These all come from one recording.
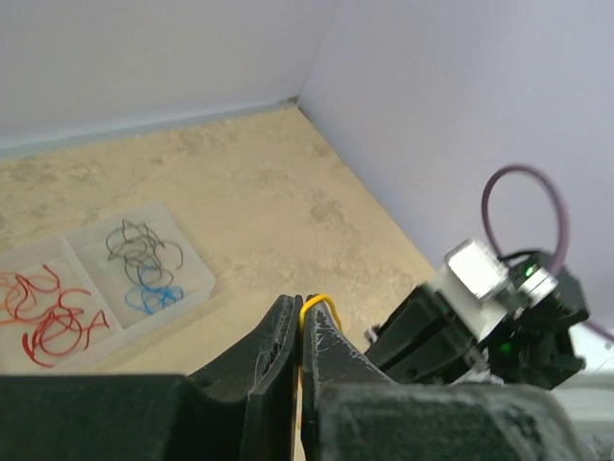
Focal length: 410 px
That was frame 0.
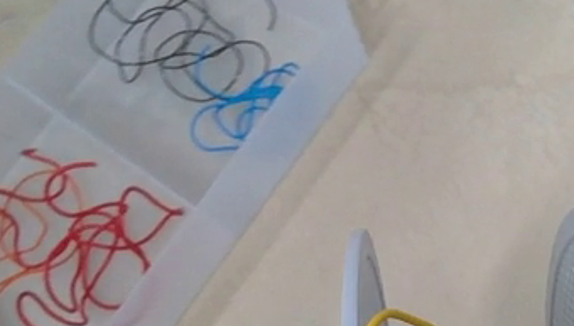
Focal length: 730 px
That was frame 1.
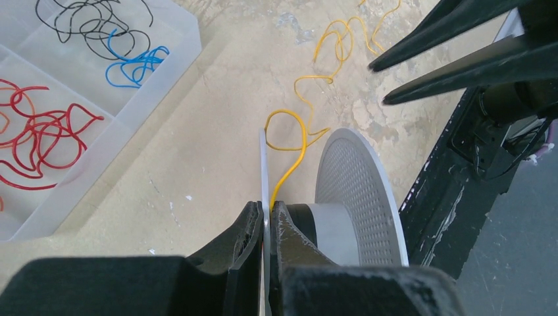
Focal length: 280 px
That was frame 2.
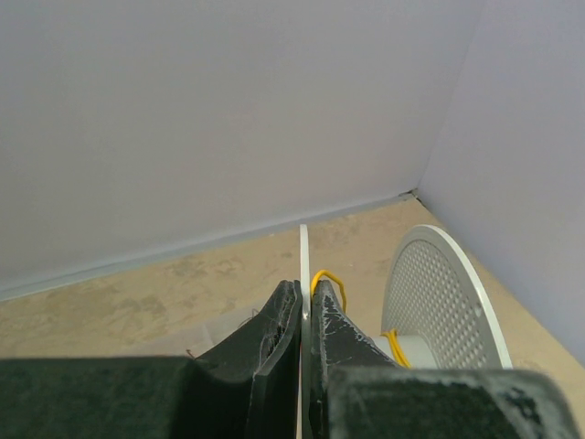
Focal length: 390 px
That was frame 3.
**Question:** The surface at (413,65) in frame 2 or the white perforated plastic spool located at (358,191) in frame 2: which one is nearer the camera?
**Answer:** the white perforated plastic spool located at (358,191) in frame 2

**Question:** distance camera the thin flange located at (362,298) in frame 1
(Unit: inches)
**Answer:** about 6 inches

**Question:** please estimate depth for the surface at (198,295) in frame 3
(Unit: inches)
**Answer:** about 29 inches

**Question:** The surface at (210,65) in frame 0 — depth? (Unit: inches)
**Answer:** about 32 inches

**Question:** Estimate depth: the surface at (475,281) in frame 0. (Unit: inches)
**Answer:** about 11 inches

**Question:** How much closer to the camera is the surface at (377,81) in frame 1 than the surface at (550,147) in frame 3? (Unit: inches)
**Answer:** 9 inches

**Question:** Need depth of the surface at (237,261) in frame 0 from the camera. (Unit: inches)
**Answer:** about 28 inches

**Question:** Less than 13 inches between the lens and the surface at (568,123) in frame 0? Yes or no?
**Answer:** no

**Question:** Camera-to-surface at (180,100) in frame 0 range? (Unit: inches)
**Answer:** about 33 inches

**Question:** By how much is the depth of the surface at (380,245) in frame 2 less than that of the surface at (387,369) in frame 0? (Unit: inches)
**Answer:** 7 inches

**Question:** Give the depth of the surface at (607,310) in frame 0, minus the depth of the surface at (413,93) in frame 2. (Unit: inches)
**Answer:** 22 inches

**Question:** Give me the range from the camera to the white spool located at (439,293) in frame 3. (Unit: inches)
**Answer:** about 7 inches

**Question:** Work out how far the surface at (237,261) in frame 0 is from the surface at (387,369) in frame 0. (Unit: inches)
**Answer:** about 17 inches

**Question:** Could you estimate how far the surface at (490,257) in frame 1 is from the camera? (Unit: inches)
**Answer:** about 15 inches

